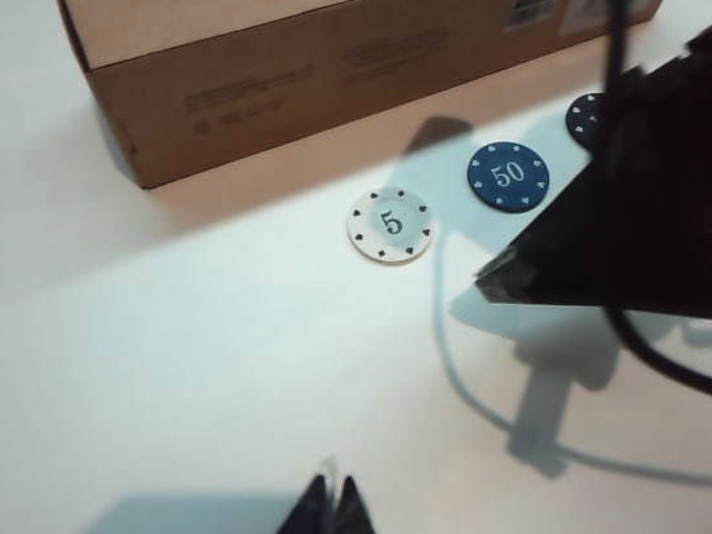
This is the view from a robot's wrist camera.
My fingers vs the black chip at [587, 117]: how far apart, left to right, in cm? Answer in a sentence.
The arm's lateral step to align the jaws with the black chip at [587, 117] is 10.6 centimeters right.
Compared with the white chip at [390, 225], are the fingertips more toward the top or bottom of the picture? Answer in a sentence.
The fingertips are nearer the bottom of the picture than the white chip at [390, 225].
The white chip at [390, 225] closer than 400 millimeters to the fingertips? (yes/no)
Yes
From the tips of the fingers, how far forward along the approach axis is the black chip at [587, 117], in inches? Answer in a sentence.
Depth-wise, along the approach, the black chip at [587, 117] lies in front of the fingers by 9.0 inches.
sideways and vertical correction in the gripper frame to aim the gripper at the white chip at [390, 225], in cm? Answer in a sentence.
It's 0.9 centimeters right and 2.9 centimeters down in the gripper's frame.
